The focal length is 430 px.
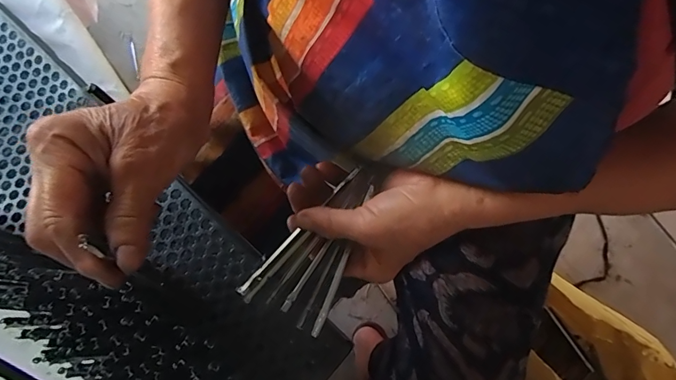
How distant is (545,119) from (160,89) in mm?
202

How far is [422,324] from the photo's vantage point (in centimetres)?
44.3

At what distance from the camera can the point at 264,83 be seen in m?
0.352

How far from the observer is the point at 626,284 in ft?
3.159

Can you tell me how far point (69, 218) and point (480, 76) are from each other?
0.199 meters

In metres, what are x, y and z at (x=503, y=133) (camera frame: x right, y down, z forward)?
(0.074, -0.025, 0.192)

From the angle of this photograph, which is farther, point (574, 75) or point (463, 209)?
point (463, 209)

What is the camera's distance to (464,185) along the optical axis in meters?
0.287

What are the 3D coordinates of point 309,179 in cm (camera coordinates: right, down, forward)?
(-2.2, -0.8, 33.0)

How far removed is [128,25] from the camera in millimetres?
1109

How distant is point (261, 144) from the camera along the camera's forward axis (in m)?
0.427

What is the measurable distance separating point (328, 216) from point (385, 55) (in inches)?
4.56

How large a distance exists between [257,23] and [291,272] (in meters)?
0.204

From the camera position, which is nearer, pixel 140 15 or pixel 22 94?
pixel 22 94

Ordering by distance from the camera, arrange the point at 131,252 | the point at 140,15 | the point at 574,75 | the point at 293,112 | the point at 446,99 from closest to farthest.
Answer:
the point at 574,75
the point at 446,99
the point at 131,252
the point at 293,112
the point at 140,15

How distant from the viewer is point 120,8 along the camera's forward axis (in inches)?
44.30

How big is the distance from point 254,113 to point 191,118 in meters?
0.183

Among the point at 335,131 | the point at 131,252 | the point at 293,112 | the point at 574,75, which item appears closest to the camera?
the point at 574,75

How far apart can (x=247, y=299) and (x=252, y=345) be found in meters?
0.036

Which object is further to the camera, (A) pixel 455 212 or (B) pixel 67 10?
(B) pixel 67 10

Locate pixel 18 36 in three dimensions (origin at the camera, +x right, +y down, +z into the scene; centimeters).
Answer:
(-28.1, -13.6, 37.7)

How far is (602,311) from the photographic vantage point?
61.0 cm

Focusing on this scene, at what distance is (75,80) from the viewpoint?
0.368 meters
